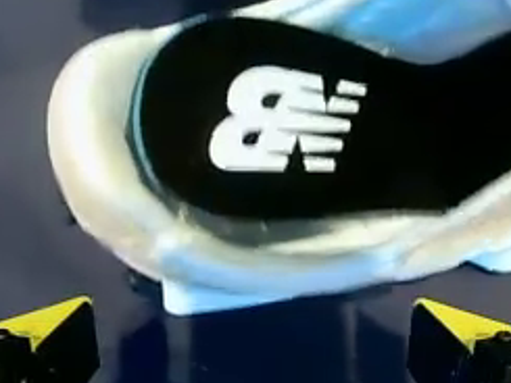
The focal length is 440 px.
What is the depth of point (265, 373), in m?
0.175
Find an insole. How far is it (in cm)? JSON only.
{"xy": [263, 119], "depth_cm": 12.2}
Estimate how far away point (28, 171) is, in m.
0.209
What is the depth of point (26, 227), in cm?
20.0
